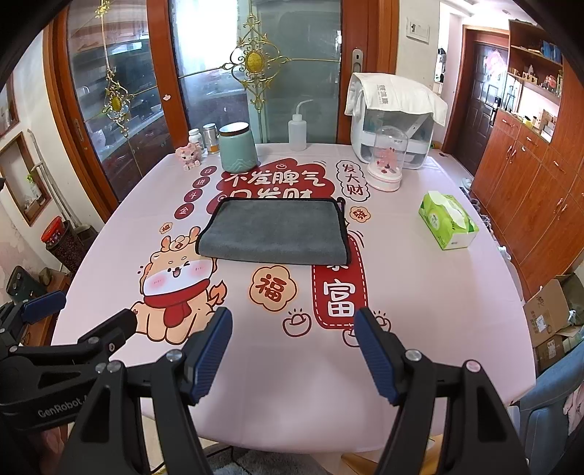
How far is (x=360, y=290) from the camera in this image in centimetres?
36.9

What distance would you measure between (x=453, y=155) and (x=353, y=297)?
3.519m

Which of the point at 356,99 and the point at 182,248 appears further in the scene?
the point at 356,99

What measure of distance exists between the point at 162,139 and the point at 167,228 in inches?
27.66

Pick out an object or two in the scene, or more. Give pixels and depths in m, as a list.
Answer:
- table (420, 292): 0.360 m
- green tissue box (447, 221): 0.392 m

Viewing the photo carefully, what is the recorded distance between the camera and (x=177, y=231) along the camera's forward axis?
47.9cm

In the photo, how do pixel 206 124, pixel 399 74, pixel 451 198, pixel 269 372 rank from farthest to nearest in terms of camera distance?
1. pixel 206 124
2. pixel 399 74
3. pixel 451 198
4. pixel 269 372

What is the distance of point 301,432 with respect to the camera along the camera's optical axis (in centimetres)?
22.8

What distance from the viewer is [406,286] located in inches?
14.54

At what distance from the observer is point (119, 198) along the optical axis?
1075 millimetres

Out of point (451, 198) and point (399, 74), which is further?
point (399, 74)

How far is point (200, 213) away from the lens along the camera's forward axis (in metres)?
0.518

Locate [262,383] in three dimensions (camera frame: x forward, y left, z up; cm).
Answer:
(27.5, 4.2, -18.7)

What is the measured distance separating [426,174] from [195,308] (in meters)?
0.778

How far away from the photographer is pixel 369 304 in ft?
1.154

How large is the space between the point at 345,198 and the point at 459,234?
0.953 feet

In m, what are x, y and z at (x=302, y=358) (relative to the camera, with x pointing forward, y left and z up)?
(0.299, -0.015, -0.157)

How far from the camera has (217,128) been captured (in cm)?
75.7
